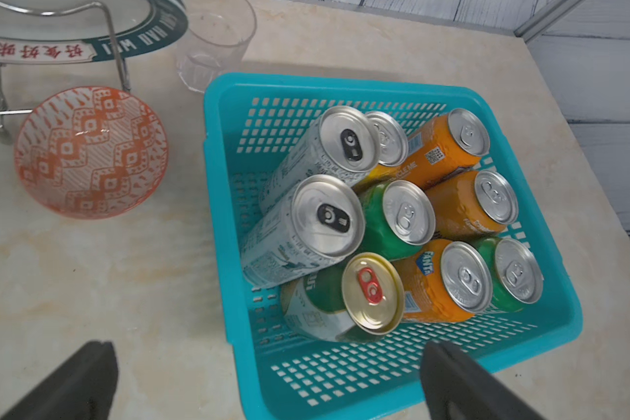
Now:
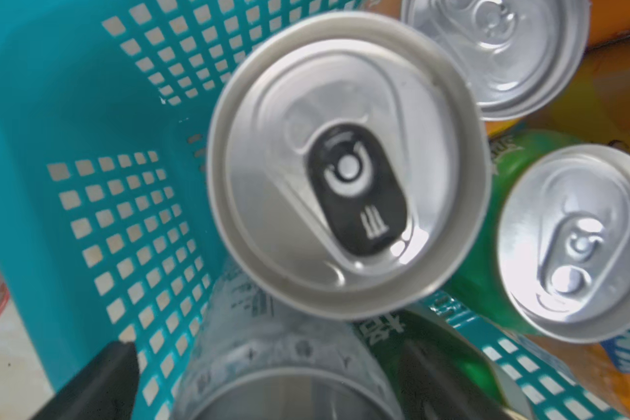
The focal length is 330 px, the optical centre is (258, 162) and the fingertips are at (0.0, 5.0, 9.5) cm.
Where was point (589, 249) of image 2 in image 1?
[411, 214]
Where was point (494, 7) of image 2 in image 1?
[383, 135]
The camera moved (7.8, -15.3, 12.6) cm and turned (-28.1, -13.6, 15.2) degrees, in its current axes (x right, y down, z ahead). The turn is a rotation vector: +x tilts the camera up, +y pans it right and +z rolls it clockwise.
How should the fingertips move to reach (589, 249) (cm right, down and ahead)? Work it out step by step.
Match in image 1: (411, 214)
Lens distortion: small
With the camera's turn undone = (411, 214) rotated by (28.1, 13.6, -15.2) degrees = (526, -24)
Disparity in y = -24 - 249 = -273 px
Pixels from centre = -24 - 162 = -186 px
Depth = (focal length * move down - pixels from centre * move ahead) / disparity = (330 * (-15.3) - (-186) * 12.6) / (-273) = (-5049 - (-2343.6)) / (-273) = -2705.4 / (-273) = 9.9 cm
Right of the camera ~ 10.0 cm
Down from the camera ~ 2.4 cm
From the fingertips = (right, down, depth) - fingertips = (10.0, 2.4, 9.9) - (0.0, 5.0, 9.5) = (10.0, -2.6, 0.4) cm
Between the fingers? no
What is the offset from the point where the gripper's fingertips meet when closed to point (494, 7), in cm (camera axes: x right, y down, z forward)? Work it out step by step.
Match in image 1: (383, 135)
Lens distortion: small
With the camera's turn undone = (383, 135) rotated by (28.1, 13.6, -15.2) degrees = (485, -132)
Disparity in y = -132 - 7 = -139 px
Pixels from centre = -132 - 162 = -294 px
Depth = (focal length * move down - pixels from centre * move ahead) / disparity = (330 * (-15.3) - (-294) * 12.6) / (-139) = (-5049 - (-3704.4)) / (-139) = -1344.6 / (-139) = 9.7 cm
Right of the camera ~ 6.9 cm
Down from the camera ~ -4.3 cm
From the fingertips = (right, down, depth) - fingertips = (6.9, -4.3, 9.7) - (0.0, 5.0, 9.5) = (6.9, -9.3, 0.2) cm
Between the fingers? no
